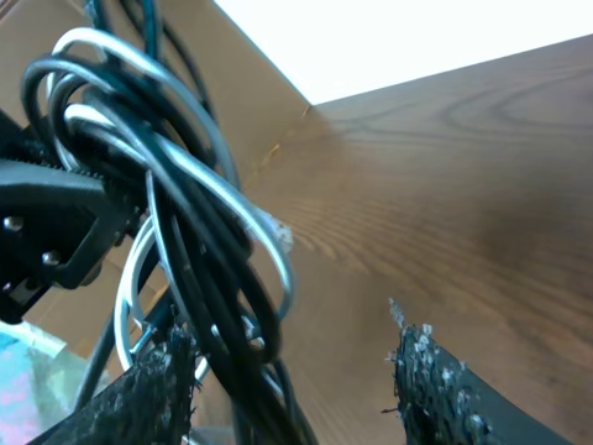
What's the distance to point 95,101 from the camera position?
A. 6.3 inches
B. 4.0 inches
B
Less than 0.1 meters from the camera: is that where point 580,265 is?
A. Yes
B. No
B
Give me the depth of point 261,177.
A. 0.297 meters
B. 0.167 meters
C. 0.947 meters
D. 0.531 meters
C
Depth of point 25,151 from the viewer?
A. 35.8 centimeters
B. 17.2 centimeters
B
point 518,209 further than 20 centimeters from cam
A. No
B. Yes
B
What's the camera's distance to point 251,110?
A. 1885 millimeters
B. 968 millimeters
B
